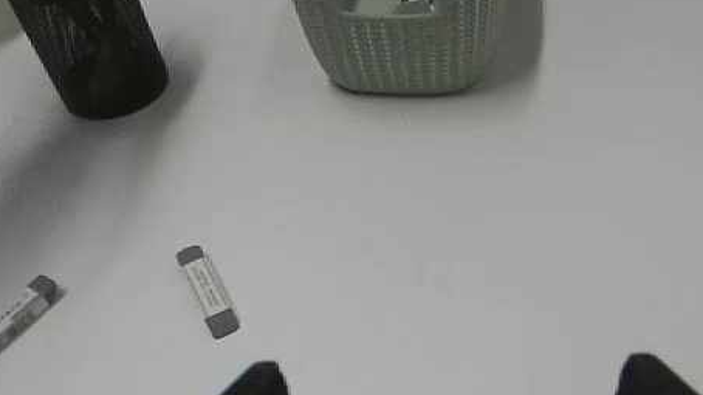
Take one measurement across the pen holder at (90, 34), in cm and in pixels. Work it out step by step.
True span ≈ 7.3 cm
Edges: (34, 48), (140, 4)
Span in pixels = √((140 − 34)² + (48 − 4)²) = 115 px
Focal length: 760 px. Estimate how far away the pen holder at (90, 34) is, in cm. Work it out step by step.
Depth = focal length × true span / span in pixels = 760 × 7.3 / 115 = 48.2 cm
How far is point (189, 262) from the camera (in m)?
0.45
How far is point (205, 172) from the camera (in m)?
0.51
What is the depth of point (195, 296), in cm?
44.4
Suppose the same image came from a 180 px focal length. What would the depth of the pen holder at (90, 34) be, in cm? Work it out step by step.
Depth = focal length × true span / span in pixels = 180 × 7.3 / 115 = 11.4 cm
